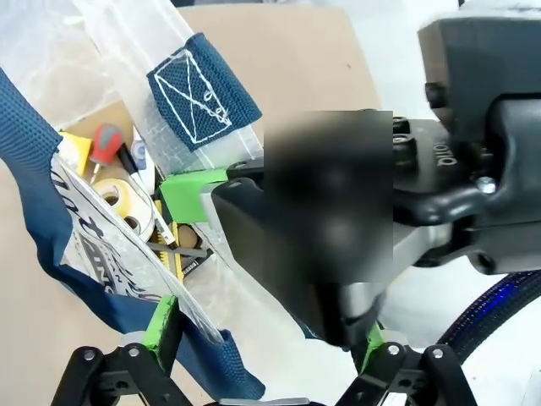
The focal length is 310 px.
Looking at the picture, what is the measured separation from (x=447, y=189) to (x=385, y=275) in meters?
0.028

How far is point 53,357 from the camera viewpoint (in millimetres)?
283

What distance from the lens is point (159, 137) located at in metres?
0.122

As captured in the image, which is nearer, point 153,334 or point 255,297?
point 153,334

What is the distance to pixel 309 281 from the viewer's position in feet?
0.226

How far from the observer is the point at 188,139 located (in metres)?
0.116

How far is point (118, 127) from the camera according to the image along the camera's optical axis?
1.082ft

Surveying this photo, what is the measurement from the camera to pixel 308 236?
0.069 meters

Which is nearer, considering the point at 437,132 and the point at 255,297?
the point at 437,132

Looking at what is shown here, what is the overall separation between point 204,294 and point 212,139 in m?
0.330

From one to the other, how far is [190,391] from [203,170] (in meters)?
0.400

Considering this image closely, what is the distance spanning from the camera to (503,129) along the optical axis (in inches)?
2.38

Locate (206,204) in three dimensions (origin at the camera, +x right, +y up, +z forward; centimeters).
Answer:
(-2.4, 0.1, 11.4)

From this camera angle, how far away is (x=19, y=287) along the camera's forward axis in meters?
0.264

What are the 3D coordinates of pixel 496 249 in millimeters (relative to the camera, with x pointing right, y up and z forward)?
(68, -13, 74)

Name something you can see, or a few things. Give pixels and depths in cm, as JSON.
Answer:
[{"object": "yellowish tape roll", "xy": [119, 197], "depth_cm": 33.5}]

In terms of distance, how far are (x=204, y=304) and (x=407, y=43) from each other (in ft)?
2.493

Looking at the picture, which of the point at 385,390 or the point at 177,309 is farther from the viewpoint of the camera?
the point at 177,309
